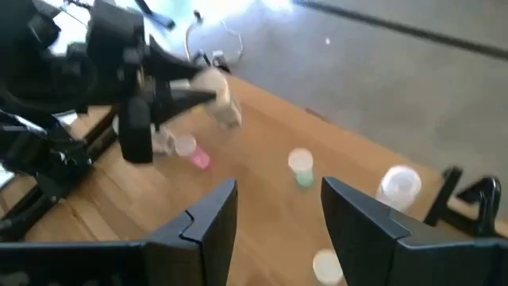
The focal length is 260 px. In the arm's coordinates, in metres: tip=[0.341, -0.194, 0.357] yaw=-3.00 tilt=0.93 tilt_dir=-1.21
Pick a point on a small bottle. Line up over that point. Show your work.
Small bottle: at (399, 187)
Spot straight below the gripper: (319, 255)
Error right in the image: about 0.085 m
Error up in the image: about 0.050 m
Image right, in the arm's axes = (cos(yaw), sin(yaw)) = (cos(-3.00), sin(-3.00)) = (-0.990, -0.141)
Image up, in the arm's axes = (-sin(yaw), cos(yaw)) = (0.141, -0.990)
Move = error right * image right + error up * image up = 0.085 * (-0.990, -0.141) + 0.050 * (0.141, -0.990) = (-0.077, -0.061) m
New position = tip + move = (0.341, -0.194) + (-0.077, -0.061) = (0.264, -0.255) m
Length of the move = sqrt((-0.077)^2 + (-0.061)^2) = 0.098 m
Lined up before moving (within 0.02 m)? 0.098 >= 0.02, so no
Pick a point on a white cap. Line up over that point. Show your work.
White cap: at (300, 160)
Spot straight below the gripper: (319, 255)
Error right in the image: about -0.006 m
Error up in the image: about 0.089 m
Image right, in the arm's axes = (cos(yaw), sin(yaw)) = (cos(-3.00), sin(-3.00)) = (-0.990, -0.141)
Image up, in the arm's axes = (-sin(yaw), cos(yaw)) = (0.141, -0.990)
Move = error right * image right + error up * image up = -0.006 * (-0.990, -0.141) + 0.089 * (0.141, -0.990) = (0.018, -0.087) m
New position = tip + move = (0.341, -0.194) + (0.018, -0.087) = (0.359, -0.281) m
Length of the move = sqrt(0.018^2 + (-0.087)^2) = 0.089 m
Lined up before moving (within 0.02 m)? 0.089 >= 0.02, so no
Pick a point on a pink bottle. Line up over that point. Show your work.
Pink bottle: at (187, 149)
Spot straight below the gripper: (319, 255)
Error right in the image: about -0.143 m
Error up in the image: about 0.117 m
Image right, in the arm's axes = (cos(yaw), sin(yaw)) = (cos(-3.00), sin(-3.00)) = (-0.990, -0.141)
Image up, in the arm's axes = (-sin(yaw), cos(yaw)) = (0.141, -0.990)
Move = error right * image right + error up * image up = -0.143 * (-0.990, -0.141) + 0.117 * (0.141, -0.990) = (0.158, -0.096) m
New position = tip + move = (0.341, -0.194) + (0.158, -0.096) = (0.499, -0.290) m
Length of the move = sqrt(0.158^2 + (-0.096)^2) = 0.185 m
Lined up before moving (within 0.02 m)? 0.185 >= 0.02, so no
